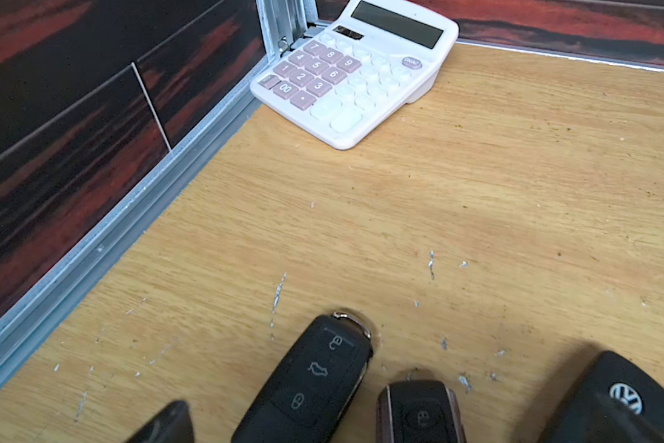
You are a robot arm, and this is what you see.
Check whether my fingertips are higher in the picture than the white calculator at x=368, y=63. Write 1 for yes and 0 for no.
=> 0
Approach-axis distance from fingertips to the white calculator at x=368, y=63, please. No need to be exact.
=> 11 in
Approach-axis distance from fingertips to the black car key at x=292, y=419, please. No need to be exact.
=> 2 in
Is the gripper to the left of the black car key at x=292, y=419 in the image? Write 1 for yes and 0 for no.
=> 0
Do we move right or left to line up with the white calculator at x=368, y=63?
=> left
